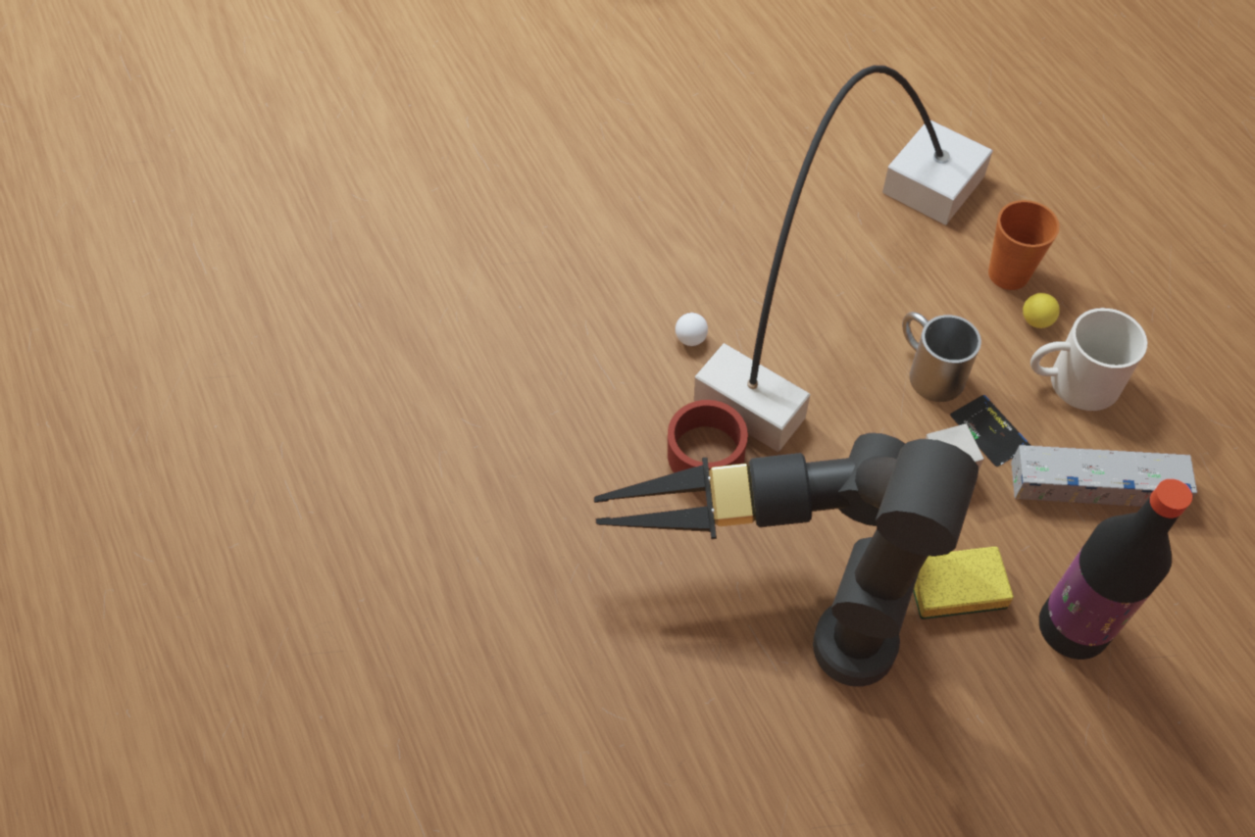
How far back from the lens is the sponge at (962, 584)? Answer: 4.4 feet.
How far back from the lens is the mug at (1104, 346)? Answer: 4.9 feet.
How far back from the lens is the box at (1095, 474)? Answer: 4.6 feet.
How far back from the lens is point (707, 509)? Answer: 4.2 feet.
